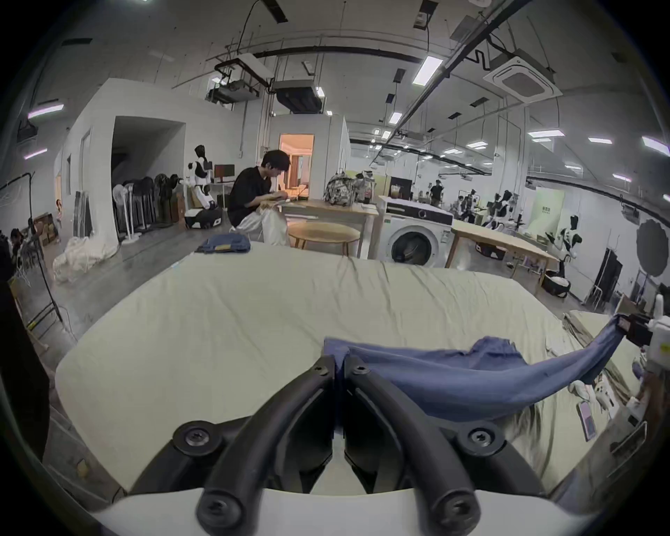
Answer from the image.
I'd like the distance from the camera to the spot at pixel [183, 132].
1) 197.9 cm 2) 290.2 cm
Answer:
2
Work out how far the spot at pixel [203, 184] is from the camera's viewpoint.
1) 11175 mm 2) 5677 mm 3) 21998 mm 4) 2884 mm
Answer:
4
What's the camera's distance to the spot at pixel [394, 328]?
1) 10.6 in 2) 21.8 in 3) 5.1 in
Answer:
2
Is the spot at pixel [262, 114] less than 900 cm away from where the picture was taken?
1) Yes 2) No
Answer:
1
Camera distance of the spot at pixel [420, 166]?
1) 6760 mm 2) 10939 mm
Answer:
1
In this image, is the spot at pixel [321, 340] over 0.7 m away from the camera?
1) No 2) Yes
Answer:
1
